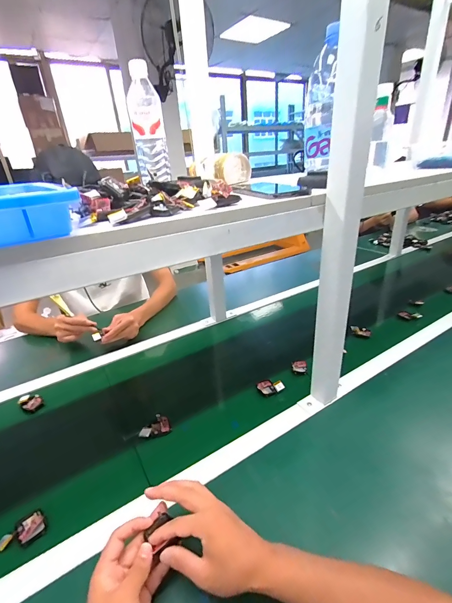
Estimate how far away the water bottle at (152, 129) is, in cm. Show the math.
Edges: (137, 58), (155, 181)
Actual span ~ 23.1 cm
Span in pixels = sqrt((155 - 137)**2 + (181 - 58)**2) = 124 px
Focal length ~ 300 px
Distance from the camera = focal length * actual span / span in pixels = 300 * 23.1 / 124 = 55.9 cm
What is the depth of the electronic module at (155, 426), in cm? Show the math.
Edges: (138, 434), (170, 425)
Actual span ~ 6.8 cm
Span in pixels = sqrt((170 - 138)**2 + (434 - 425)**2) = 33 px
Distance from the camera = focal length * actual span / span in pixels = 300 * 6.8 / 33 = 61.8 cm
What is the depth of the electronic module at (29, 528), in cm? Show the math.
Edges: (15, 538), (46, 518)
Actual span ~ 5.5 cm
Span in pixels = sqrt((46 - 15)**2 + (538 - 518)**2) = 37 px
Distance from the camera = focal length * actual span / span in pixels = 300 * 5.5 / 37 = 44.6 cm
